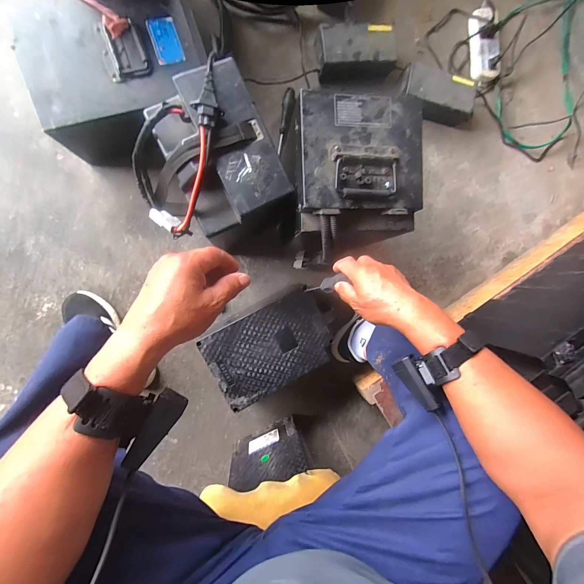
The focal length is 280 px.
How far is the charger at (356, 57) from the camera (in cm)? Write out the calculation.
Edge pixels: (317, 53), (396, 53)
True size ≈ 20.3 cm
Size in the image = 396 - 317 = 79 px
Depth = focal length * true size / size in the image = 280 * 20.3 / 79 = 71.9 cm
